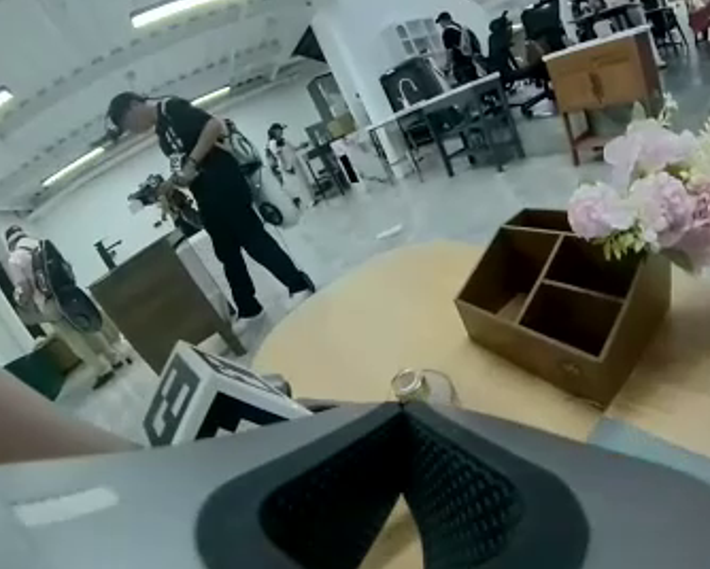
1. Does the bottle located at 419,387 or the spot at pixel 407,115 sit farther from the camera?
The spot at pixel 407,115
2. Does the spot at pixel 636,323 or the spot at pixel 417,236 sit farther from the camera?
The spot at pixel 417,236
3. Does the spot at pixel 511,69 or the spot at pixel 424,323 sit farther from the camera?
The spot at pixel 511,69
